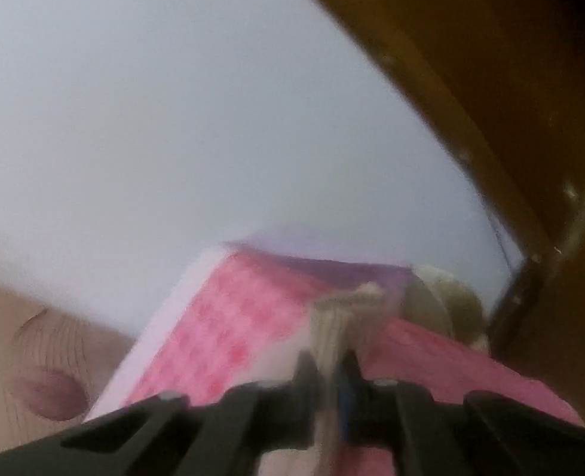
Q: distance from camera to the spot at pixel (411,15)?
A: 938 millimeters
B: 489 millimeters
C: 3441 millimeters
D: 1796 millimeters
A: B
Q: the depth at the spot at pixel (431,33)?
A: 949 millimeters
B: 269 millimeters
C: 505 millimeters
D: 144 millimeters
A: C
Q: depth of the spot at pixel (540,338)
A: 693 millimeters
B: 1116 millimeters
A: A
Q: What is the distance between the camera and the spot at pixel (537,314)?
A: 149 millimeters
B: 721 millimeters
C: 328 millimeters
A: B
